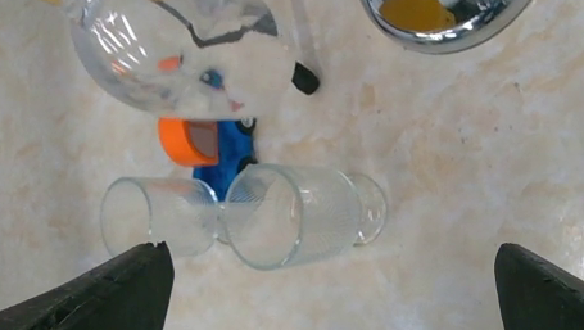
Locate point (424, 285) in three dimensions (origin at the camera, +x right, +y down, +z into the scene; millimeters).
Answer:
(99, 90, 403)

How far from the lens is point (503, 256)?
14.0 cm

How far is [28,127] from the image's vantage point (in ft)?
2.518

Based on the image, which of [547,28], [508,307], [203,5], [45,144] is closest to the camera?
[508,307]

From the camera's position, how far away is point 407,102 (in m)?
0.417

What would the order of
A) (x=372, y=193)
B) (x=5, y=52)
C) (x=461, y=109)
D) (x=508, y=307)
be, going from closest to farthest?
(x=508, y=307) < (x=461, y=109) < (x=372, y=193) < (x=5, y=52)

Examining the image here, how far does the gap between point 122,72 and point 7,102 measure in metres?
0.673

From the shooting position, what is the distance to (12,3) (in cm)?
80.3

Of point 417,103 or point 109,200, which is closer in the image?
point 417,103

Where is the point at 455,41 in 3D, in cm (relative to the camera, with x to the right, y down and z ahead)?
(11.5, -8.7, 38.3)

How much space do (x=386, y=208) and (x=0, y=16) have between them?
26.43 inches

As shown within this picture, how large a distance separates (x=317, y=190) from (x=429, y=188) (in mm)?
102

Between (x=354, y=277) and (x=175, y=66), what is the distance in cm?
27.1

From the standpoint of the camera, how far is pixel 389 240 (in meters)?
0.424

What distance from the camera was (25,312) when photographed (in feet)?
0.324

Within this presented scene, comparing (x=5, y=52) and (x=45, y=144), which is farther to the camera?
(x=5, y=52)

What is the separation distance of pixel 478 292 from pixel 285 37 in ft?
0.881

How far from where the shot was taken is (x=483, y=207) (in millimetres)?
377

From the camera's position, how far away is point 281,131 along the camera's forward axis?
49.4 centimetres

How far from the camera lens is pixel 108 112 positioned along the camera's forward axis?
656 mm

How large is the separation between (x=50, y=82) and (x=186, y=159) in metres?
0.354

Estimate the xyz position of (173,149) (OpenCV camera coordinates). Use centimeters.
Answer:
(-9.6, -1.2, 47.2)

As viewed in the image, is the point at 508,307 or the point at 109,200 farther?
the point at 109,200
